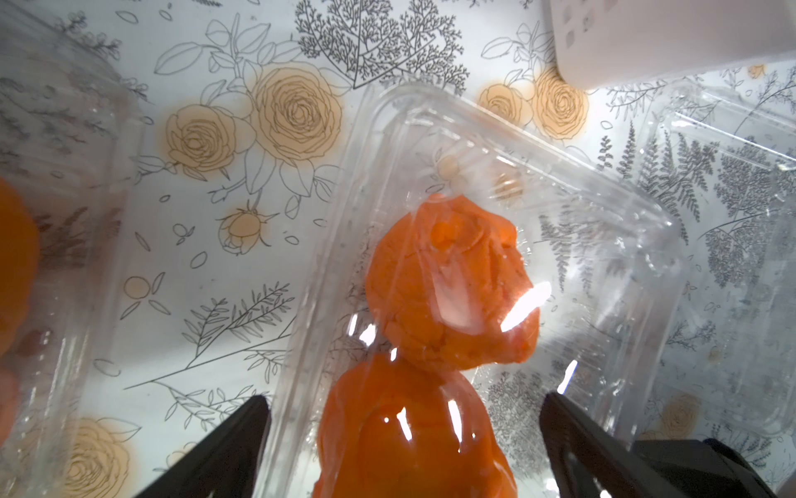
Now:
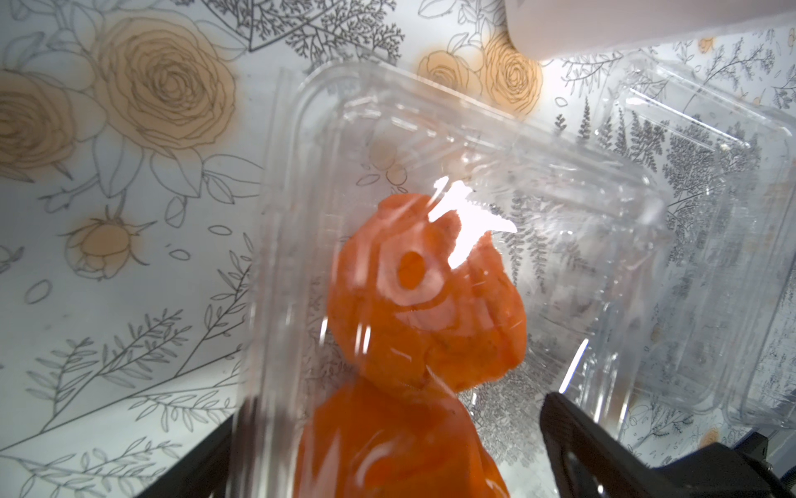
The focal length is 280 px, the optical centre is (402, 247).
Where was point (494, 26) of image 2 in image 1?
[545, 63]
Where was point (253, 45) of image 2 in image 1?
[356, 84]
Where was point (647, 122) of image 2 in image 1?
[695, 143]
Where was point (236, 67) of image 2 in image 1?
[343, 100]
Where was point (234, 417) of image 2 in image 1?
on the gripper
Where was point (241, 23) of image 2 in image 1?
[349, 68]
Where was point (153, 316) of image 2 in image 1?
[268, 286]
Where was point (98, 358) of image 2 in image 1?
[229, 315]
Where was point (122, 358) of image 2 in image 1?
[245, 318]
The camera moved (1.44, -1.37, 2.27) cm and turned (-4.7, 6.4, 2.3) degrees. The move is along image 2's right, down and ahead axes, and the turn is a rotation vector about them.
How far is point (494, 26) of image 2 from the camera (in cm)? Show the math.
Match in image 1: (545, 63)
Lens distortion: small, but non-square pixels can throw off triangulation
Estimated depth ≈ 13.4 cm
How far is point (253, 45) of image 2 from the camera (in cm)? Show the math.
Match in image 1: (356, 84)
Lens distortion: small, but non-square pixels can throw off triangulation
Estimated depth ≈ 10.1 cm
